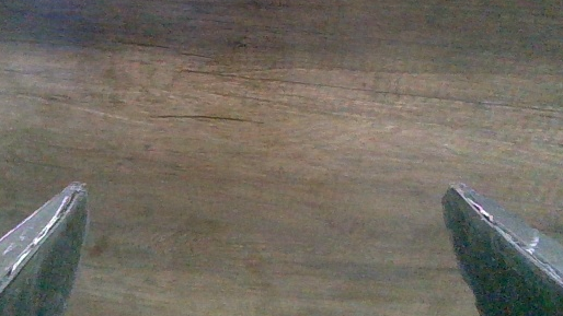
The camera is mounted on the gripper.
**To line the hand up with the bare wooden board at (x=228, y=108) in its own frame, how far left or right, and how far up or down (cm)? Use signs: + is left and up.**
[0.8, -10.0]

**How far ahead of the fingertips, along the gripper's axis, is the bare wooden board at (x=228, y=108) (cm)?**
20.7

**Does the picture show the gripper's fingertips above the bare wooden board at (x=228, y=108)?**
no

